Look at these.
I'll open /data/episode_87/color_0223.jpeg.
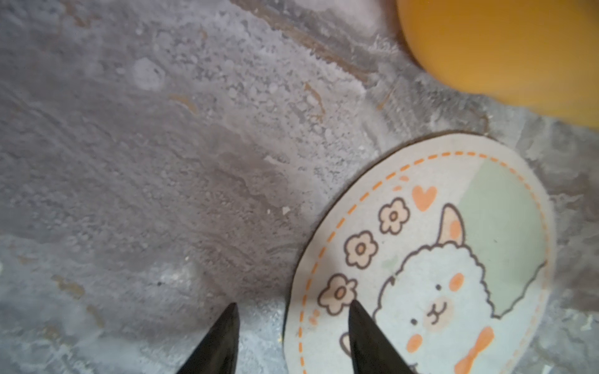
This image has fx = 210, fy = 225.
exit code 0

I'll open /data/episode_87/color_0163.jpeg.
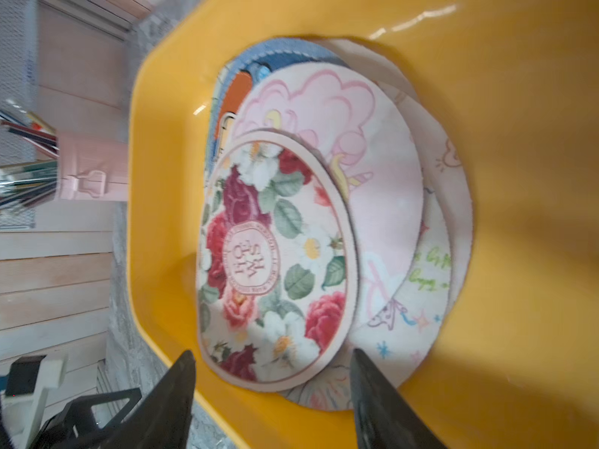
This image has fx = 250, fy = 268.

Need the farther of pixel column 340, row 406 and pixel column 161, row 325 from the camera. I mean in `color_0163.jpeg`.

Pixel column 161, row 325.

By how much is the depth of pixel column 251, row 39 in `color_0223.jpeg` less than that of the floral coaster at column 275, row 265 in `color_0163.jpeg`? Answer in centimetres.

10.5 centimetres.

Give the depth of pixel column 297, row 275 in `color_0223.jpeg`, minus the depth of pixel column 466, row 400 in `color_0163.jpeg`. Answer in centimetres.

-3.6 centimetres.

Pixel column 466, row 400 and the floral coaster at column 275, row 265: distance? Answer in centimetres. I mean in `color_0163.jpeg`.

Around 12.6 centimetres.

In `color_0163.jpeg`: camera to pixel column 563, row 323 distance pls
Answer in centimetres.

Around 11.6 centimetres.

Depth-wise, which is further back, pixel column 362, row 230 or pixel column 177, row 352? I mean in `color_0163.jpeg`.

Pixel column 177, row 352.

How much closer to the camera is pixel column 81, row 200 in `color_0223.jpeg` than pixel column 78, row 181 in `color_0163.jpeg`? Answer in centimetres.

23.9 centimetres.

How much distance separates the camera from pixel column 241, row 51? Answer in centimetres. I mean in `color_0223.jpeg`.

Around 7.9 centimetres.

